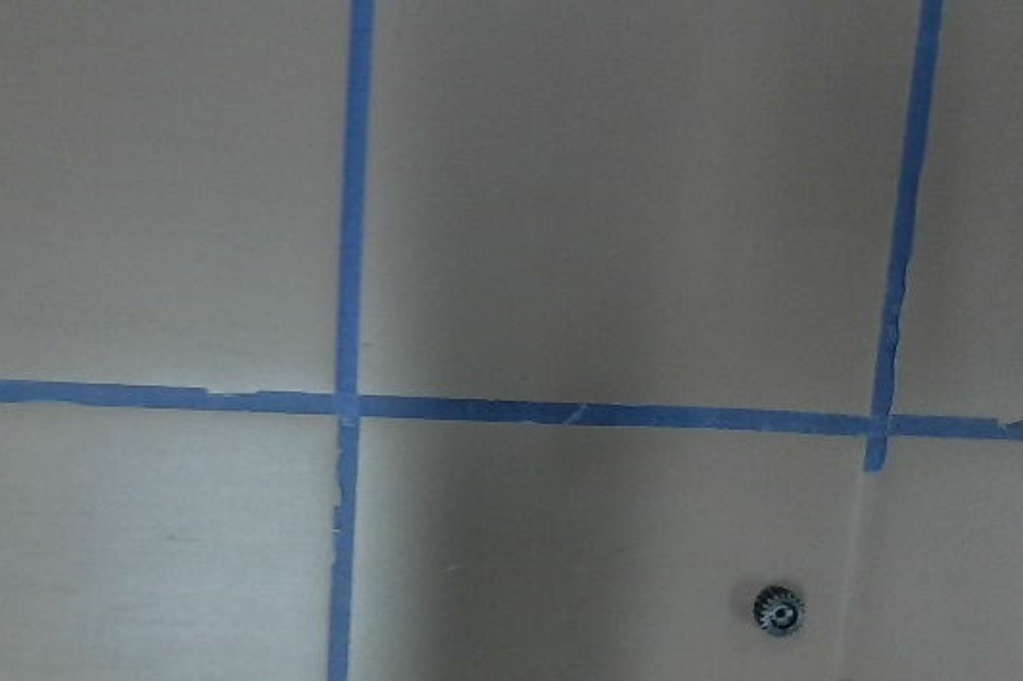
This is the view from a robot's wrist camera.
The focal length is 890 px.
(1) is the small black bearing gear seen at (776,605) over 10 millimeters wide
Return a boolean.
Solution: True
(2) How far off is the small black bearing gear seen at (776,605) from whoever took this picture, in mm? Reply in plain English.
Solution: From the look of it, the small black bearing gear seen at (776,605) is 414 millimeters from the camera.
